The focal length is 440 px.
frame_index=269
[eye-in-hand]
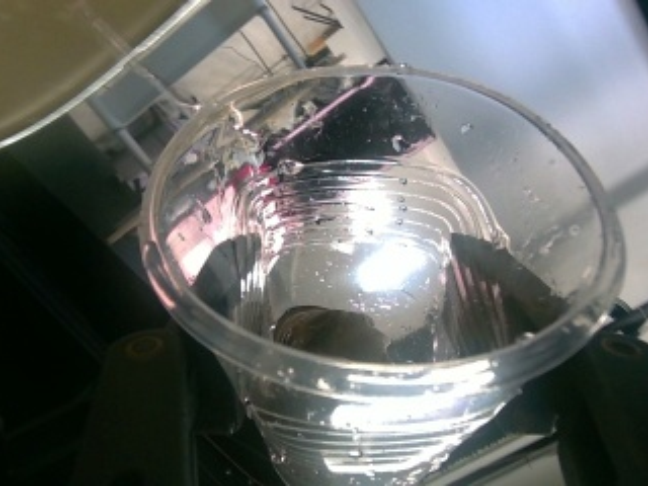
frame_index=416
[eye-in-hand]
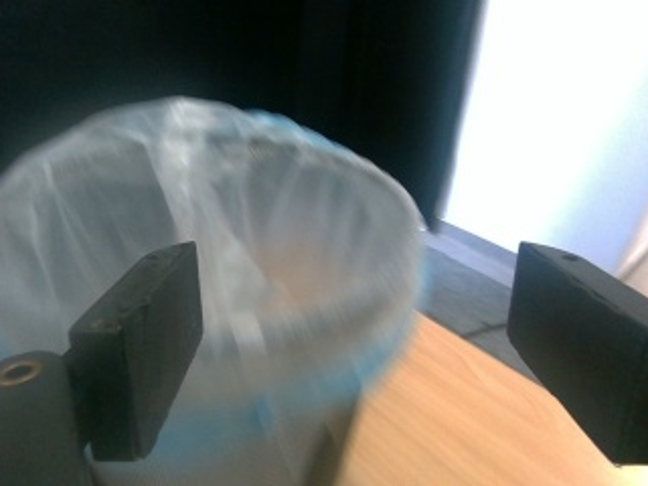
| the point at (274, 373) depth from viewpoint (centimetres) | 17.4 |
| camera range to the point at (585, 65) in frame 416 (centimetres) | 146.4 |
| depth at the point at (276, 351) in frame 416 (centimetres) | 16.9 |
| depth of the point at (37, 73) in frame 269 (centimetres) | 10.2 |
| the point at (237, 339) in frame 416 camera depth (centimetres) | 16.2 |
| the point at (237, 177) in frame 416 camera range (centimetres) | 34.7 |
